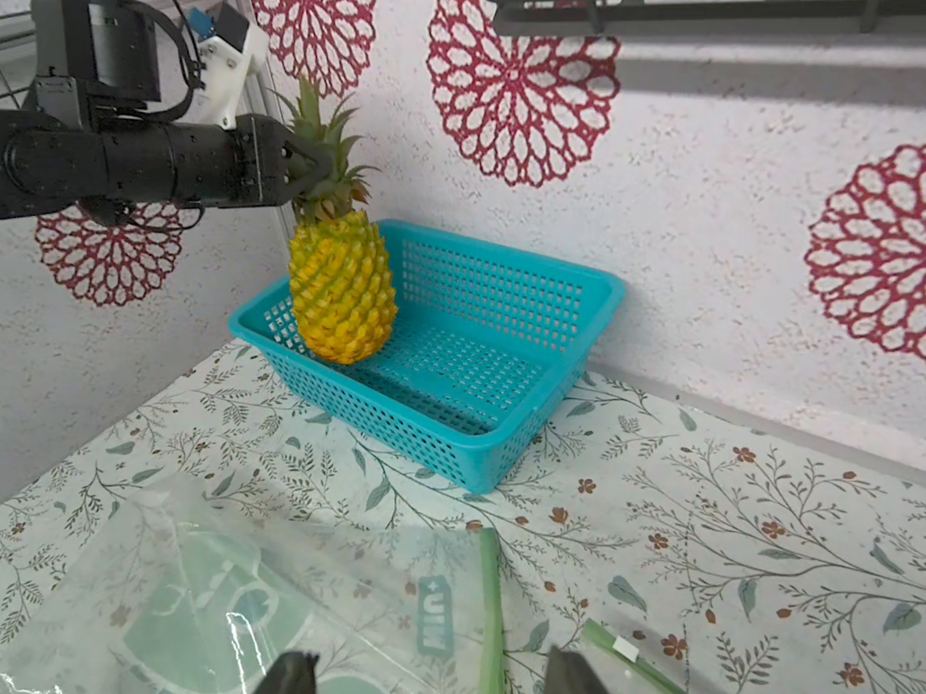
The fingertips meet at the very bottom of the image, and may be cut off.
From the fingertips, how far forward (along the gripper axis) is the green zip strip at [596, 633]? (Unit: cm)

19.3 centimeters

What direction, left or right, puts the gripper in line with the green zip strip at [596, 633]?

Right

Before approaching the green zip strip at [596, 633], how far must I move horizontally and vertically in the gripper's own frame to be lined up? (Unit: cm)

10.6 centimeters right / 21.9 centimeters down

